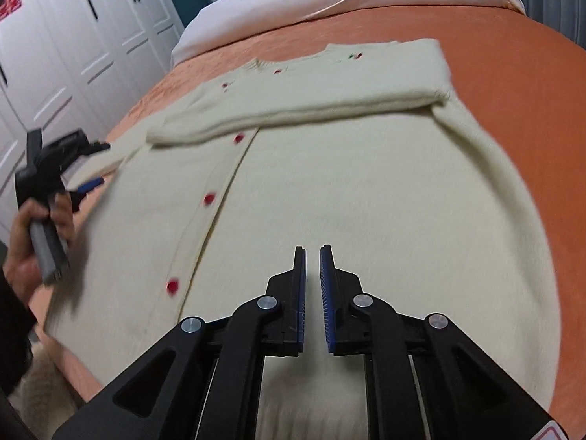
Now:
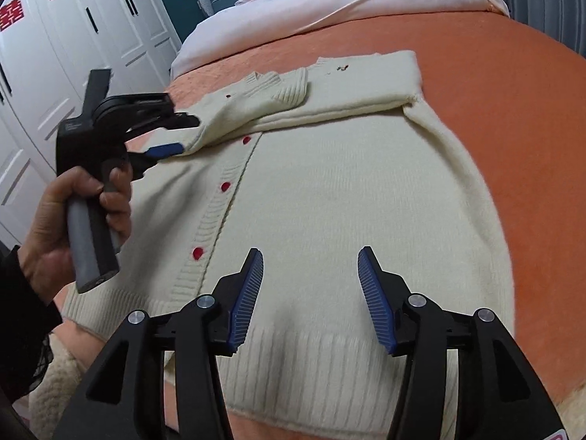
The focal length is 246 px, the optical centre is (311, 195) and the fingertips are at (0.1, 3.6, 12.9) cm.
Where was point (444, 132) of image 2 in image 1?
[482, 138]
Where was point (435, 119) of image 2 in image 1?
[470, 122]
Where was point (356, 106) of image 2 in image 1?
[374, 102]
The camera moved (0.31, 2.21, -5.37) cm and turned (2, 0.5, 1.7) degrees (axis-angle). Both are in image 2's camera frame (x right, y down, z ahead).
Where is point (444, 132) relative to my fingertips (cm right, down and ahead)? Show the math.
Same point in image 1: (482, 138)
Lens distortion: too large to triangulate
Depth ≈ 21.8 cm
Right of the camera ≈ 13.6 cm
Down from the camera ≈ -6.4 cm
From the fingertips = (right, down, depth) - fingertips = (13.6, -6.4, 21.8) - (0.1, 3.6, 12.9) = (13.5, -10.0, 8.9) cm
Between the fingers? no
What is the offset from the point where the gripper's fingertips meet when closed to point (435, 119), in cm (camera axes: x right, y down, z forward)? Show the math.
Same point in image 1: (470, 122)
Lens distortion: too large to triangulate
Depth ≈ 23.7 cm
Right of the camera ≈ 13.6 cm
Down from the camera ≈ -8.4 cm
From the fingertips = (right, down, depth) - fingertips = (13.6, -8.4, 23.7) - (0.1, 3.6, 12.9) = (13.5, -12.0, 10.8) cm
Between the fingers? no
